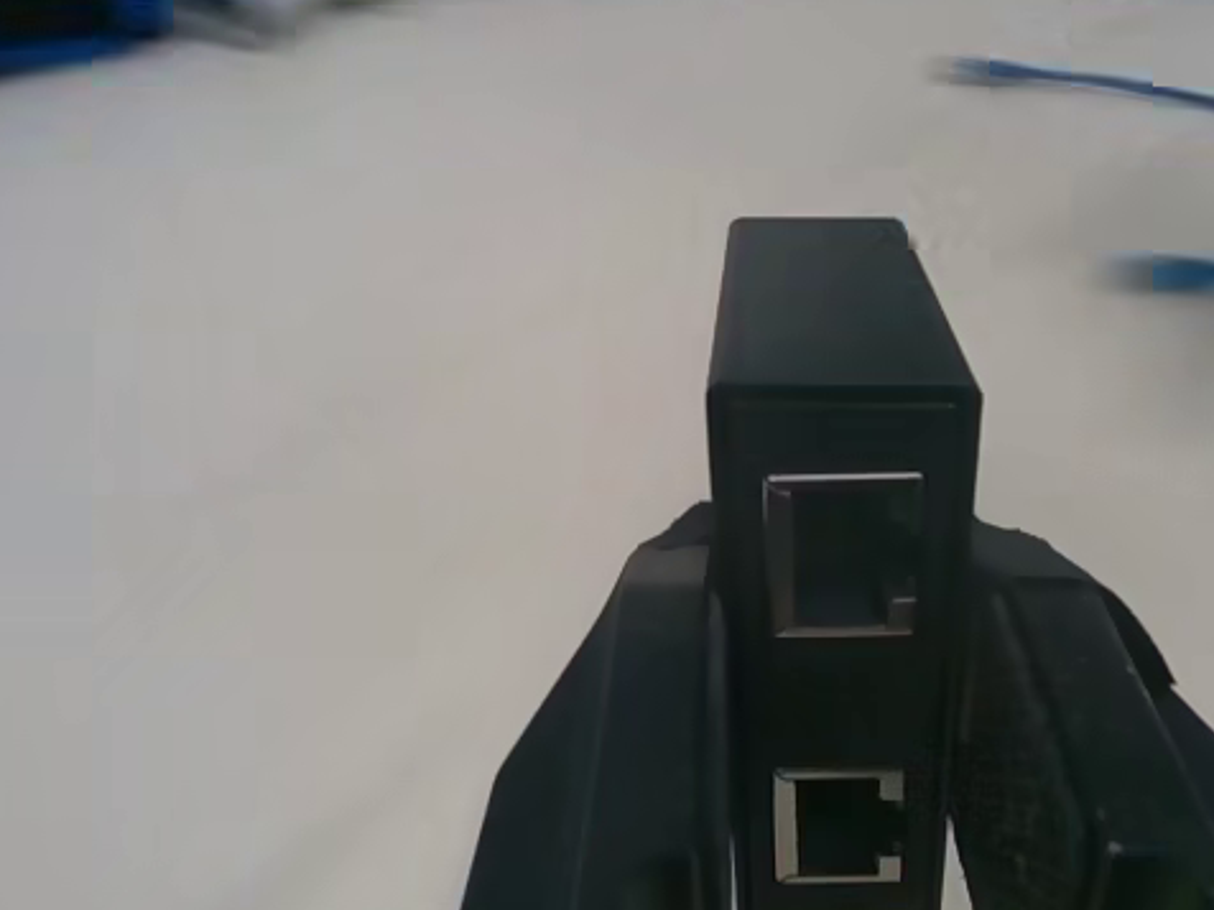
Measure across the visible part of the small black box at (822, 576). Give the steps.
Real size: about 1.9 cm
Edge pixels: (715, 576), (965, 576)
Apparent size = 965 - 715 = 250 px
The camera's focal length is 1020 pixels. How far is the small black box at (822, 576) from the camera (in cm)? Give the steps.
Depth = focal length * real size / apparent size = 1020 * 1.9 / 250 = 7.8 cm
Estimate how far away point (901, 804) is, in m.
0.082
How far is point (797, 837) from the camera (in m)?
0.084
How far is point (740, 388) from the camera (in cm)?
7.3
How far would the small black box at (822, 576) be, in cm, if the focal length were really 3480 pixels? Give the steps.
Depth = focal length * real size / apparent size = 3480 * 1.9 / 250 = 26.4 cm
